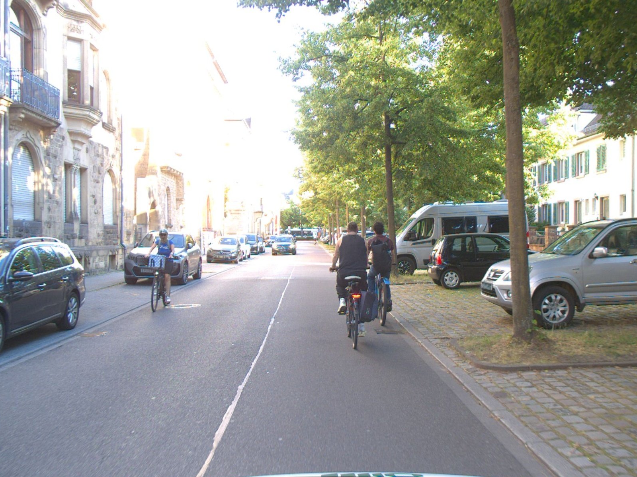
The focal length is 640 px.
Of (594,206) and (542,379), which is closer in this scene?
(542,379)

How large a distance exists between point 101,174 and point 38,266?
15085 millimetres

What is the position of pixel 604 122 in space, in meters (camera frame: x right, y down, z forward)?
(8.06, -3.11, 17.82)

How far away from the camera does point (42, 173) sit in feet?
63.2

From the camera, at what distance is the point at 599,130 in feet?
59.1

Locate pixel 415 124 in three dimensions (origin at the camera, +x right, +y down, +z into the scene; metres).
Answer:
(3.02, -3.38, 19.88)

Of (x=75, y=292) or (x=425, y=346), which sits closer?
(x=425, y=346)

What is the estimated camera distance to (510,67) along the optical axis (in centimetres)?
810

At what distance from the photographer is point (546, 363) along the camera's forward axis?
721cm

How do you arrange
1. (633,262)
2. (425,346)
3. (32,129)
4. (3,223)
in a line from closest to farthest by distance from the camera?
(425,346) → (633,262) → (3,223) → (32,129)

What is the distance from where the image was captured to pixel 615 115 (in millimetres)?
17608

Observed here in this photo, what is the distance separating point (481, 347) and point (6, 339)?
631cm

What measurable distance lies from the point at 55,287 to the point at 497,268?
7.31 m

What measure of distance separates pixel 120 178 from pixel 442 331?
65.0 ft

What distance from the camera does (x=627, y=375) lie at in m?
6.69

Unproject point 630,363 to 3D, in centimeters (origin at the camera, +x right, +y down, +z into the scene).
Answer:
(353, 135, 719)

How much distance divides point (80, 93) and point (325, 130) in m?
8.59

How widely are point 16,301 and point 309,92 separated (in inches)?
553

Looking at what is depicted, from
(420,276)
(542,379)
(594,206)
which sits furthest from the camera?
(594,206)

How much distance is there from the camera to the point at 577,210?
38662 mm

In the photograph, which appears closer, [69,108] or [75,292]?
[75,292]

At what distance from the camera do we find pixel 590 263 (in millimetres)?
10061

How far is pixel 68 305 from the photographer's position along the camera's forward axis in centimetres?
1089
